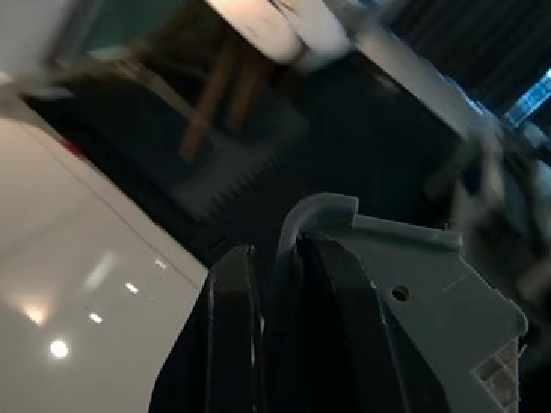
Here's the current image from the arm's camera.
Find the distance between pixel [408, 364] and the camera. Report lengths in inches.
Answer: approximately 3.1 inches
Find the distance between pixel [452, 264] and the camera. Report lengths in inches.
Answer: approximately 4.9 inches
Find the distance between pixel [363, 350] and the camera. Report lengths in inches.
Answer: approximately 3.1 inches
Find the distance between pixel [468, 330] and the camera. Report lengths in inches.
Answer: approximately 4.6 inches
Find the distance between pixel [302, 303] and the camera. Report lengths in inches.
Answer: approximately 4.0 inches
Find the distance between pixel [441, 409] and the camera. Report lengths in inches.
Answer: approximately 3.0 inches
